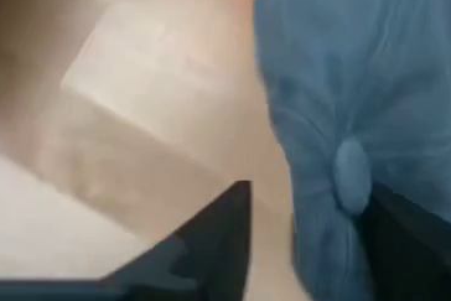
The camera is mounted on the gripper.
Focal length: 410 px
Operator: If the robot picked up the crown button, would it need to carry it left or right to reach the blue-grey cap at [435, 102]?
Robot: right
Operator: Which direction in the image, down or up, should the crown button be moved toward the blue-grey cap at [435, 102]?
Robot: up
